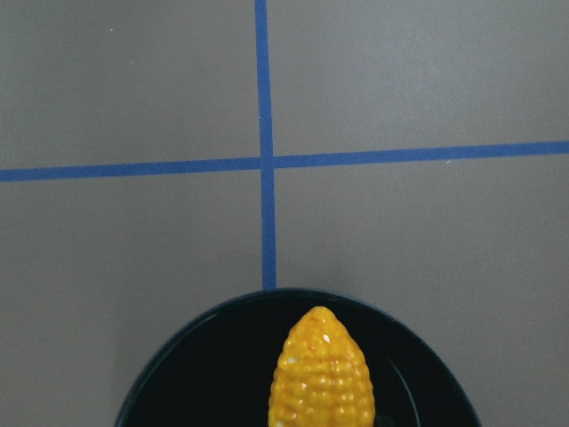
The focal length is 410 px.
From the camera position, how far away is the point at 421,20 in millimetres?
337

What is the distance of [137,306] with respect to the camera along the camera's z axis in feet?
0.957

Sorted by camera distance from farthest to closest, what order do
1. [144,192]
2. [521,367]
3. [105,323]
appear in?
[144,192]
[105,323]
[521,367]

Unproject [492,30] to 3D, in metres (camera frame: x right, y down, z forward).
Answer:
(0.169, -0.147, 0.331)

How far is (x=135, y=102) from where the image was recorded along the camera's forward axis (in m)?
0.333

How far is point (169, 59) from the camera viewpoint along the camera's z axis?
0.342 m

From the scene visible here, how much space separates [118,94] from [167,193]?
0.097m

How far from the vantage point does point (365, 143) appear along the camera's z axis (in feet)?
1.026

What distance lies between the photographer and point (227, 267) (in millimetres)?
295

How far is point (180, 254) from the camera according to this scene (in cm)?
29.9

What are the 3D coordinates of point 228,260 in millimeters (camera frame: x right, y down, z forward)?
(-40, 35, 296)

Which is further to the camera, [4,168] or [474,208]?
[4,168]

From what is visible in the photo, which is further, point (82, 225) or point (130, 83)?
point (130, 83)

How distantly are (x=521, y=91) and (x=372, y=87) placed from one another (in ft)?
0.375

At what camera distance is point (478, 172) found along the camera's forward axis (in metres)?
0.303

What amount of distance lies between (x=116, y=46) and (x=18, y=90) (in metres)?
0.090

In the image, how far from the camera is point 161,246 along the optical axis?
11.88 inches

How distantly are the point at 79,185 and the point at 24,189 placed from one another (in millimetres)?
44

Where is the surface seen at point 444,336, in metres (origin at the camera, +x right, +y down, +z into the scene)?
(0.107, 0.084, 0.276)

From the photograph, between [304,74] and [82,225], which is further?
[304,74]

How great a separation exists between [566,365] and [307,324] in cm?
19.4

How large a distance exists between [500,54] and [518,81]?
0.088 feet

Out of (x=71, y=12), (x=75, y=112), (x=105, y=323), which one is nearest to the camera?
(x=105, y=323)
